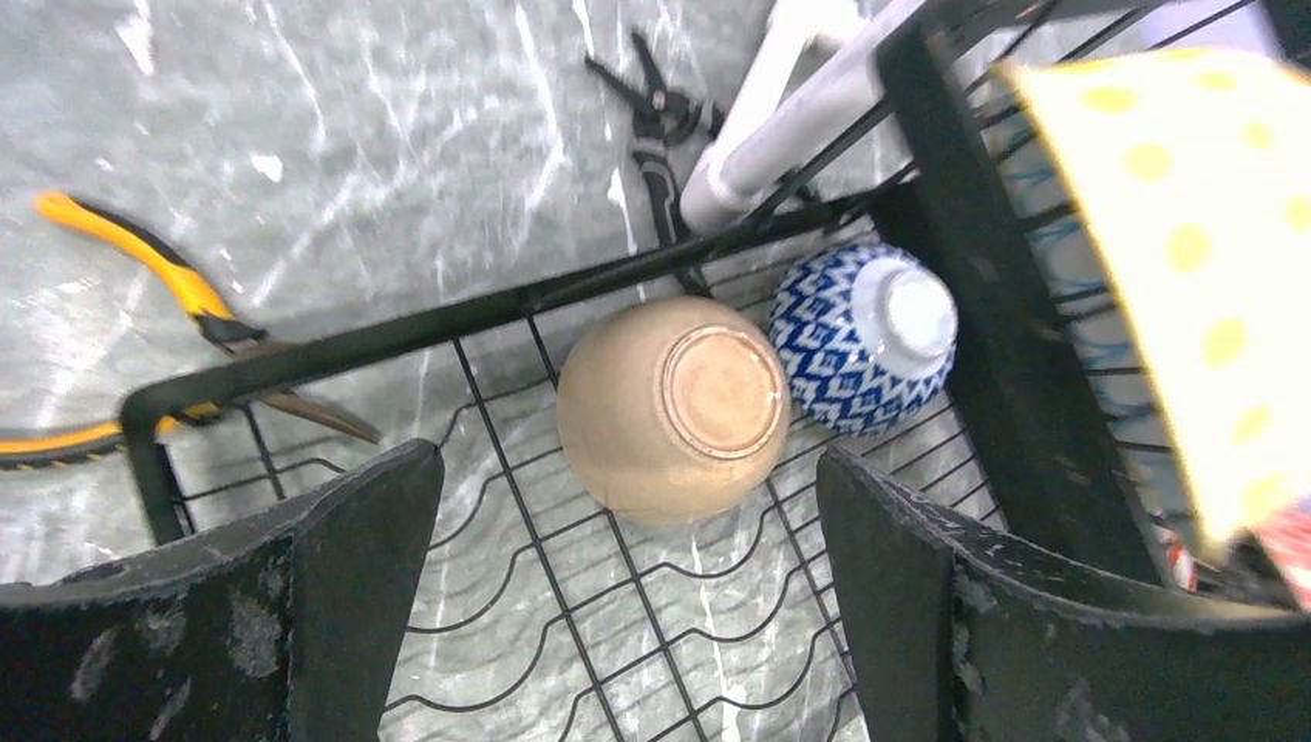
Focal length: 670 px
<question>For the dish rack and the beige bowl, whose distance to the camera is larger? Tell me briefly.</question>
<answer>The dish rack, I'd say.</answer>
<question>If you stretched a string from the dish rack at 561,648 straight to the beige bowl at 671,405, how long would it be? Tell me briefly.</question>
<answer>Looks like 0.139 m.</answer>
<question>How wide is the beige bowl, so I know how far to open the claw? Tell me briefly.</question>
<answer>About 0.104 m.</answer>
